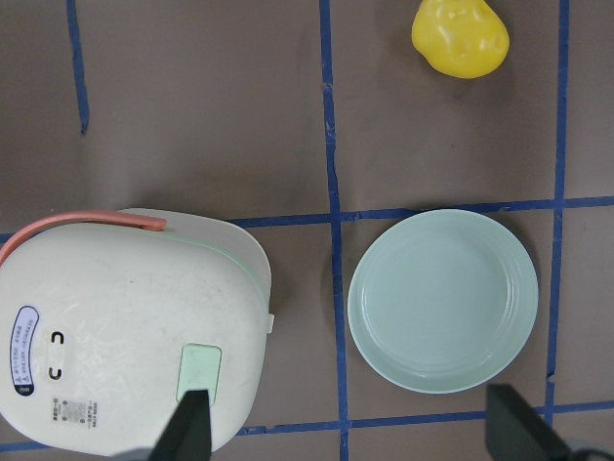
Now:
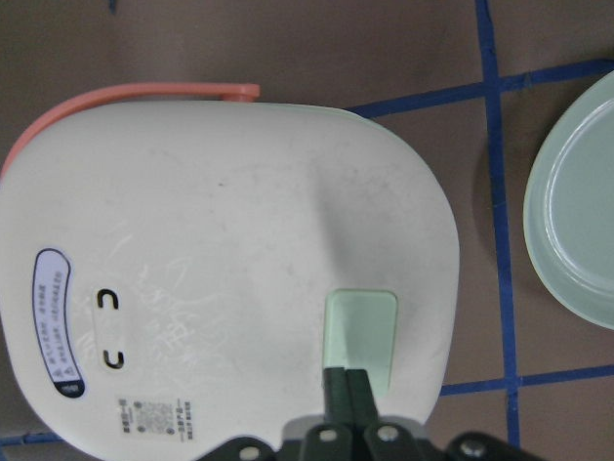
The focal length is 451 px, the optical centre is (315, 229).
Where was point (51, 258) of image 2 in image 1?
[28, 311]
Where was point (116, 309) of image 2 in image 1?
[62, 343]
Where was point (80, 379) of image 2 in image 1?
[32, 384]
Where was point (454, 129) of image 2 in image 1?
[310, 241]
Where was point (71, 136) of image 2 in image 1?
[52, 245]
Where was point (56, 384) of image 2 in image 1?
[15, 386]
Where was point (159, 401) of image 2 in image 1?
[78, 401]
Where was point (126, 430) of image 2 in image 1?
[54, 418]
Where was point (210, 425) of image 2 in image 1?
[107, 418]
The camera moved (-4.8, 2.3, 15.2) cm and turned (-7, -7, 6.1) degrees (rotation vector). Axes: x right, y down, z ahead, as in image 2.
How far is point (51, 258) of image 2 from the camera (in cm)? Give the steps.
Same point in image 1: (28, 311)
Lens distortion: small
With the camera's turn undone = (28, 311) rotated by (7, 7, -6.1) degrees = (111, 276)
Disparity in x = 111 - 51 = 60 px
Pixels from centre = 111 - 315 = -204 px
Depth = (focal length * move right - pixels from centre * move ahead) / disparity = (451 * (-4.8) - (-204) * 15.2) / 60 = (-2164.8 - (-3100.8)) / 60 = 936 / 60 = 15.6 cm
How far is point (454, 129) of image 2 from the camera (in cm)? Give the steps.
Same point in image 1: (310, 241)
Lens distortion: small
With the camera's turn undone = (310, 241) rotated by (7, 7, -6.1) degrees = (364, 183)
Disparity in x = 364 - 454 = -90 px
Pixels from centre = 364 - 315 = 49 px
Depth = (focal length * move right - pixels from centre * move ahead) / disparity = (451 * (-4.8) - 49 * 15.2) / (-90) = (-2164.8 - 744.8) / (-90) = -2909.6 / (-90) = 32.3 cm
